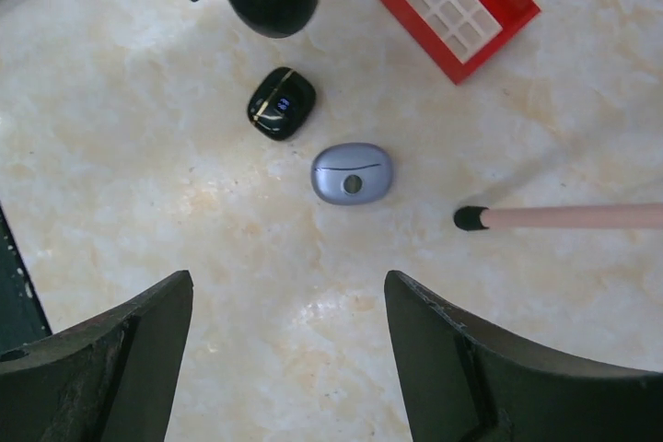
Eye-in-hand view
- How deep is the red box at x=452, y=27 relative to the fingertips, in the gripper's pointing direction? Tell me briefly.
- 23.5 centimetres.
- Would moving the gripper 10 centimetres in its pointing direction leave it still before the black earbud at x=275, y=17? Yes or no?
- no
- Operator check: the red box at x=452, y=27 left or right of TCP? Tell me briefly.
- Going by the photo, right.
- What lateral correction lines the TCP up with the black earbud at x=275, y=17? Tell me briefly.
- Should be 0.4 centimetres to the left.
